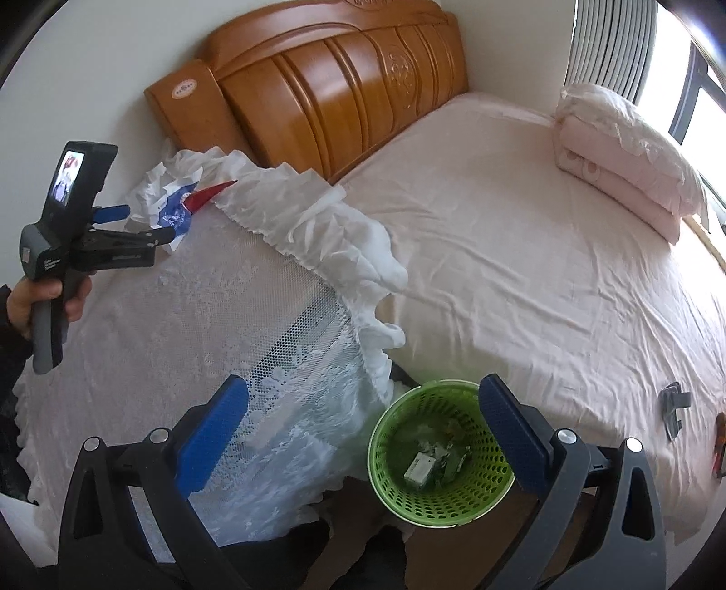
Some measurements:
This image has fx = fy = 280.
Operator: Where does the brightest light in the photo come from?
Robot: The brightest light comes from the window at the top right.
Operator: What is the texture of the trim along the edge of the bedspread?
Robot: Ruffled and gathered
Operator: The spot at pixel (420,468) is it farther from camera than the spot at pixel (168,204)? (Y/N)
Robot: Y
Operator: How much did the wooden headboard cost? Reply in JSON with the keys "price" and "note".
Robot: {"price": null, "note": "The price can't be told from the photo."}
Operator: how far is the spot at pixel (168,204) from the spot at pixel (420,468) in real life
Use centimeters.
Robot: 62.5 centimetres
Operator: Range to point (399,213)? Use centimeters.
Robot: 69.9 centimetres
